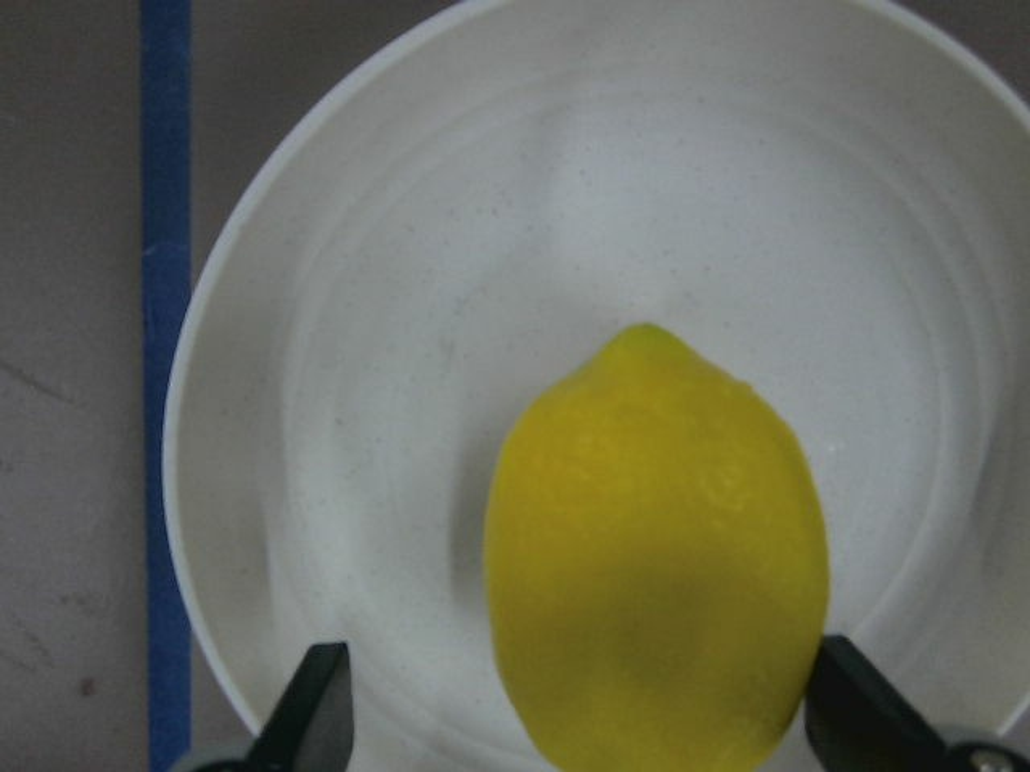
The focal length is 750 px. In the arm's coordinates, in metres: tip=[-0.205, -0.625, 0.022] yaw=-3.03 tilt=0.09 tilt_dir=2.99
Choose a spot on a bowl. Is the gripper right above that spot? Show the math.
Bowl: at (781, 180)
Going straight down, the gripper lands at: (573, 655)
Error right in the image ≈ 0.048 m
Error up in the image ≈ 0.100 m
Image right, in the arm's axes = (cos(yaw), sin(yaw)) = (cos(-3.03), sin(-3.03)) = (-0.994, -0.111)
Image up, in the arm's axes = (-sin(yaw), cos(yaw)) = (0.111, -0.994)
Move = error right × image right + error up × image up = 0.048 × (-0.994, -0.111) + 0.100 × (0.111, -0.994) = (-0.037, -0.105) m
New position = tip + move = (-0.205, -0.625) + (-0.037, -0.105) = (-0.242, -0.730) m
Distance to move = √((-0.037)² + (-0.105)²) = 0.111 m
Lined up (within 0.02 m)? 0.111 ≥ 0.02, so no
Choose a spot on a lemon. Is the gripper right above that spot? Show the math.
Lemon: at (655, 562)
Going straight down, the gripper lands at: (573, 655)
Error right in the image ≈ 0.008 m
Error up in the image ≈ 0.035 m
Image right, in the arm's axes = (cos(yaw), sin(yaw)) = (cos(-3.03), sin(-3.03)) = (-0.994, -0.111)
Image up, in the arm's axes = (-sin(yaw), cos(yaw)) = (0.111, -0.994)
Move = error right × image right + error up × image up = 0.008 × (-0.994, -0.111) + 0.035 × (0.111, -0.994) = (-0.004, -0.036) m
New position = tip + move = (-0.205, -0.625) + (-0.004, -0.036) = (-0.209, -0.661) m
Distance to move = √((-0.004)² + (-0.036)²) = 0.036 m
Lined up (within 0.02 m)? 0.036 ≥ 0.02, so no
